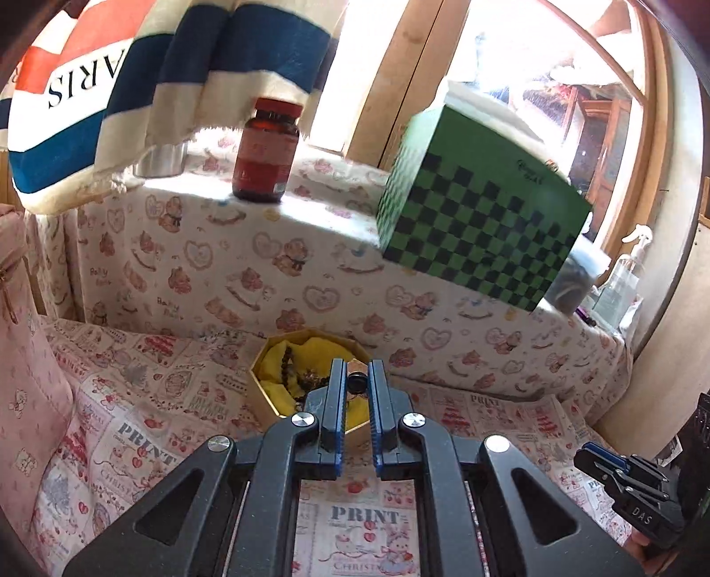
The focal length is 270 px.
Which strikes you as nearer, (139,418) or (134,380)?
(139,418)

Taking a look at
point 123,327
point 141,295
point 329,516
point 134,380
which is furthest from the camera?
point 123,327

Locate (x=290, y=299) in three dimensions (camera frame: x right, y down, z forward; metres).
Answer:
(-0.062, 0.003, 0.265)

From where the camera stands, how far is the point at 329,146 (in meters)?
0.352

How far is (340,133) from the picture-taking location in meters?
0.343

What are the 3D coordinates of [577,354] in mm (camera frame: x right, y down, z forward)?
(346, 90, 307)

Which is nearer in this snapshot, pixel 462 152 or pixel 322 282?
pixel 462 152

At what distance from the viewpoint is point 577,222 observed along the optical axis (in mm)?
185

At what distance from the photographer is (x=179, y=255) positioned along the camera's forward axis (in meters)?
0.238

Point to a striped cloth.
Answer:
[132, 89]

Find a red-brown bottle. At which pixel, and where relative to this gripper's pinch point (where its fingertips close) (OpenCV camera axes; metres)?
[266,151], offset (-0.077, -0.164, 0.081)

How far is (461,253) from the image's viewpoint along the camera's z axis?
210 mm

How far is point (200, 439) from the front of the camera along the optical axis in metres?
0.169

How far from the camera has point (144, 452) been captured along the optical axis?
5.18 inches

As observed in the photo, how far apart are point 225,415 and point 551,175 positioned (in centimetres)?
34.2

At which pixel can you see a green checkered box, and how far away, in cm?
[479,213], 19.0 cm

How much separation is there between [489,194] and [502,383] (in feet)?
0.897

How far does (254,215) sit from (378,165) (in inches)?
8.14

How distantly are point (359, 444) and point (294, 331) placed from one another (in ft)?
0.413

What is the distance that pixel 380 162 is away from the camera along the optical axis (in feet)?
1.128

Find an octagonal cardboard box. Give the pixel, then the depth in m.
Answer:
(266,411), 0.187 m
